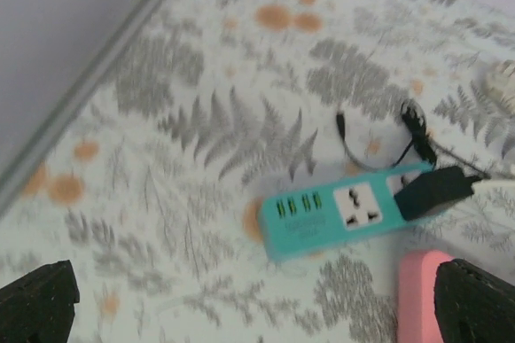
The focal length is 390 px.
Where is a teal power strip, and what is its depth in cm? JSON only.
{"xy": [325, 215], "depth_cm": 31.0}
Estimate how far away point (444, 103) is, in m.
0.41
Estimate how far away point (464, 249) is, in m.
0.34
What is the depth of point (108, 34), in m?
0.42
